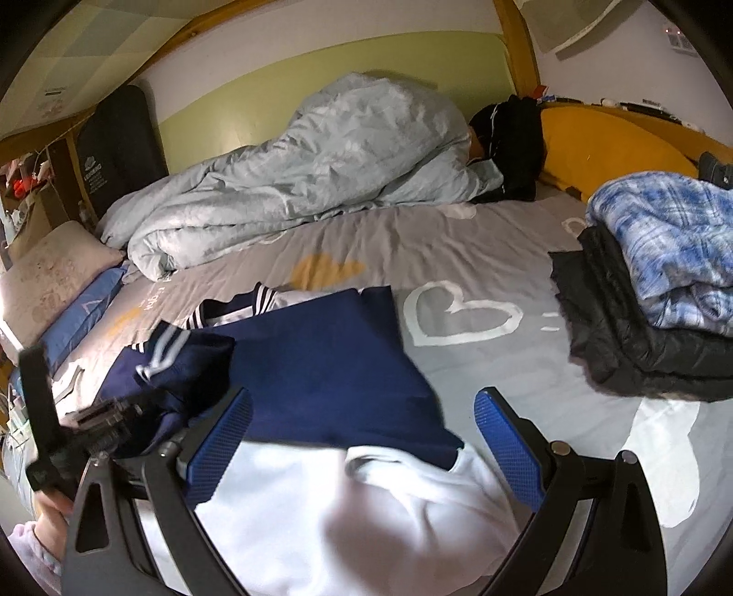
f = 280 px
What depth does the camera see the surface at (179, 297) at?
Somewhere near 0.561 m.

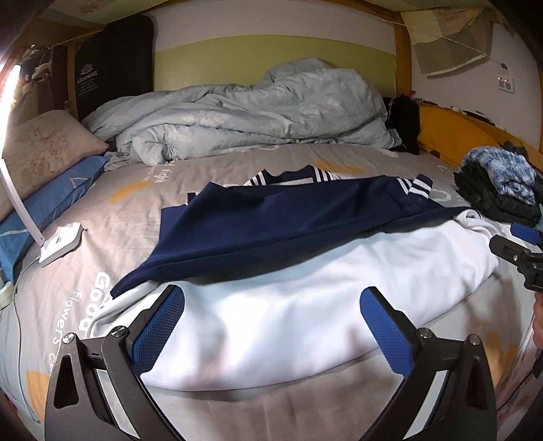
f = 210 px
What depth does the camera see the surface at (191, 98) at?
Somewhere near 0.672 m.

